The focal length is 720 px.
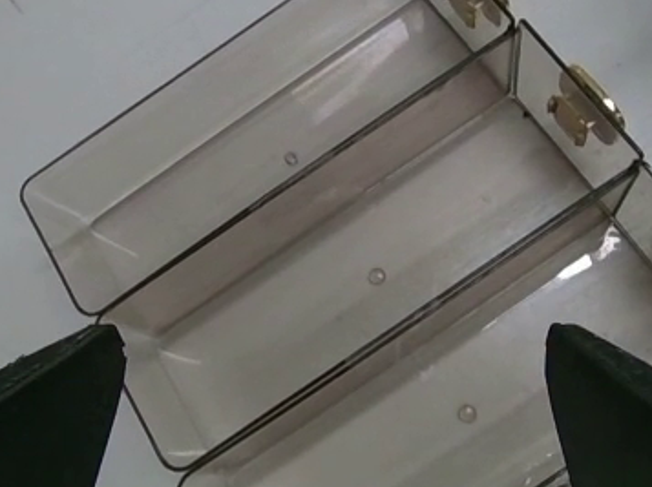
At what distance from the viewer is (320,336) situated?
1.127 feet

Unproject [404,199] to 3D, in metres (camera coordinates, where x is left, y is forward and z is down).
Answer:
(-0.039, 0.354, -0.022)

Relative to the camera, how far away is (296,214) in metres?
0.34

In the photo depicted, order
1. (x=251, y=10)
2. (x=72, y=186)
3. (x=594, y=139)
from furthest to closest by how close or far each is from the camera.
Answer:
(x=251, y=10) → (x=72, y=186) → (x=594, y=139)

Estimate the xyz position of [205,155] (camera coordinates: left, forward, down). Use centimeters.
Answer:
(6.4, 38.3, -4.6)

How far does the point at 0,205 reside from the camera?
403mm

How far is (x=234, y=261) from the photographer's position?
13.40 inches

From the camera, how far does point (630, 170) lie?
0.27 metres

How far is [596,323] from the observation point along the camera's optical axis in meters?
0.32

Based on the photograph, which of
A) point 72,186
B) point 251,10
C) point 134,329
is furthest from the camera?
point 251,10

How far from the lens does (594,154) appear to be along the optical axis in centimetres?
31.2

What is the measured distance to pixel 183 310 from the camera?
1.176ft

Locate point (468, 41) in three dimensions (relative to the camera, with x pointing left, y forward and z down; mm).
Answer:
(-73, 362, -103)

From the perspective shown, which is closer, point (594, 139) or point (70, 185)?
point (594, 139)

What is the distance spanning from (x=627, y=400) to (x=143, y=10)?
1.258ft

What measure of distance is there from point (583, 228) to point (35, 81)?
0.32 metres

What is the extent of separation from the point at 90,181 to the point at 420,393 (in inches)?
7.69

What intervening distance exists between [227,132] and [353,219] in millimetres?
86

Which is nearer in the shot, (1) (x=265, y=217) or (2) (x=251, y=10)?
(1) (x=265, y=217)

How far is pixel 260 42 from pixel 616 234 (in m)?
0.21

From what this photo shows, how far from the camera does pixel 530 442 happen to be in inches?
12.22

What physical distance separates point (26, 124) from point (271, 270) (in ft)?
0.57

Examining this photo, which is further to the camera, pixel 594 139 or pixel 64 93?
pixel 64 93
